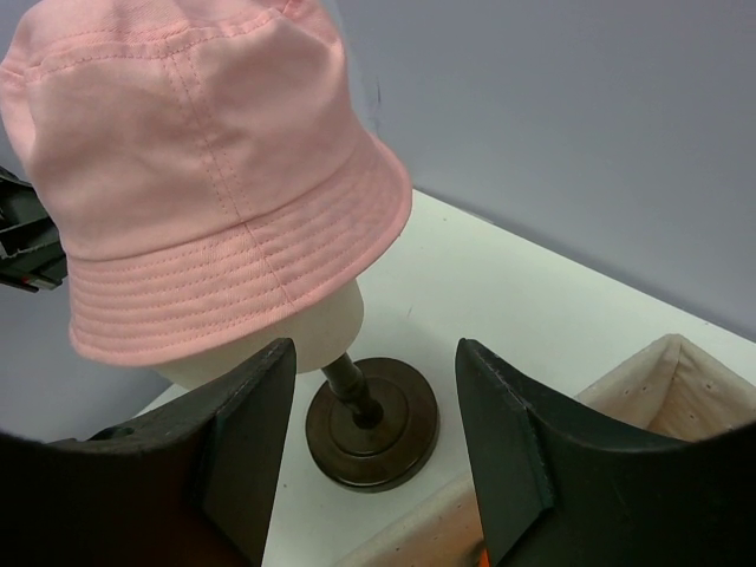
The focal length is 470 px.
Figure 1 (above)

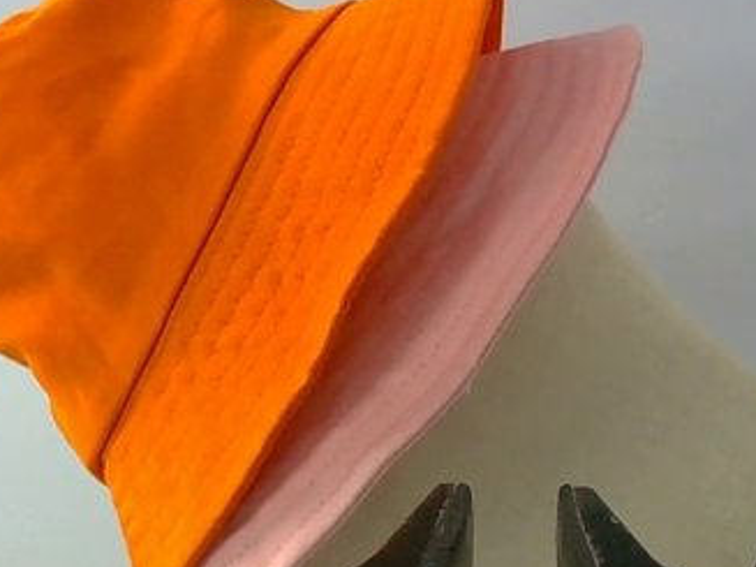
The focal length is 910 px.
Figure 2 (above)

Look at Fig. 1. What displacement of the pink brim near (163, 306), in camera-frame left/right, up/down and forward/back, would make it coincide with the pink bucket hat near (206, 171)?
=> right 23 mm, up 58 mm, back 12 mm
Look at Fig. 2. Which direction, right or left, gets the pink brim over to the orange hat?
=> left
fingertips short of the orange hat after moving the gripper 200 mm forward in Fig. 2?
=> no
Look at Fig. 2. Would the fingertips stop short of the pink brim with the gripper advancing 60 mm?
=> yes
